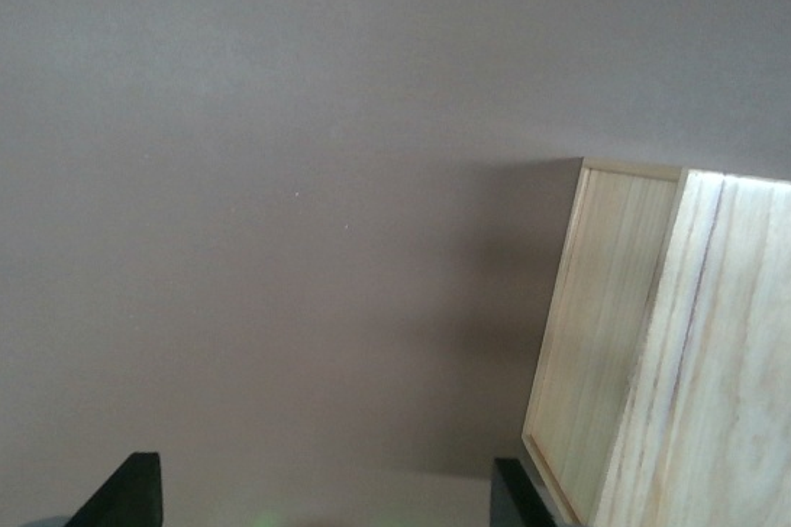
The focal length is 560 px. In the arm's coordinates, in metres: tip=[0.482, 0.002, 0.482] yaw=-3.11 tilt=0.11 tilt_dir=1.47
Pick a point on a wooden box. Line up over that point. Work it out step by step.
Wooden box: pixel (707, 375)
Where the gripper would land: (359, 248)
Offset right in the image ≈ 0.284 m
Offset up in the image ≈ -0.079 m
Image right, in the arm's axes = (cos(yaw), sin(yaw)) = (cos(-3.11), sin(-3.11)) = (-1.000, -0.032)
Image up, in the arm's axes = (-sin(yaw), cos(yaw)) = (0.032, -1.000)
Move = offset right × image right + offset up × image up = 0.284 × (-1.000, -0.032) + (-0.079) × (0.032, -1.000) = (-0.287, 0.070) m
Goal = tip + move = (0.482, 0.002) + (-0.287, 0.070) = (0.195, 0.072) m
Length of the move = √((-0.287)² + 0.070²) = 0.295 m
Already lined up (within 0.02 m)? 0.295 ≥ 0.02, so no
